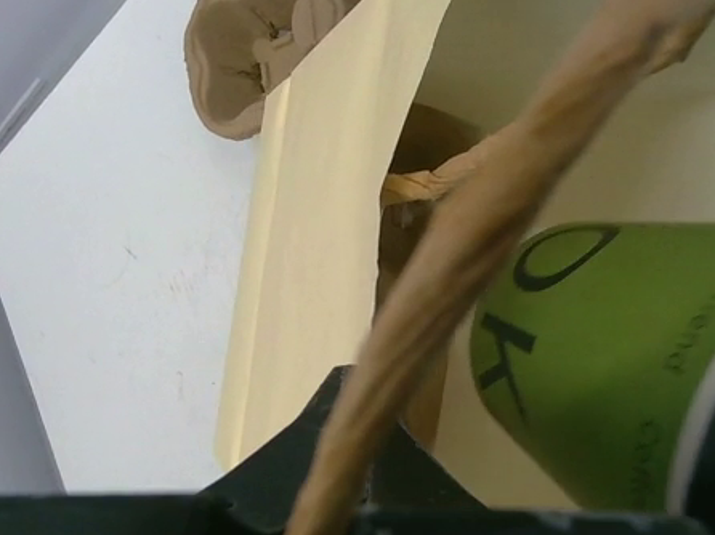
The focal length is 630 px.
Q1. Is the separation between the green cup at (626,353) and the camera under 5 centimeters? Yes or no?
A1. No.

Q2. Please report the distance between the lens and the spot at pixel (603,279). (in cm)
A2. Around 9.0 centimeters.

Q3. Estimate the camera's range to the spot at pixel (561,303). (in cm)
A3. Around 9.4 centimeters.

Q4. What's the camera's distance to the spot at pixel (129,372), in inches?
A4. Around 21.4 inches.

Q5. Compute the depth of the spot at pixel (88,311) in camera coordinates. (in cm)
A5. Around 57.5 centimeters.

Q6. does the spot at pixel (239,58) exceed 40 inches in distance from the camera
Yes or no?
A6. No.

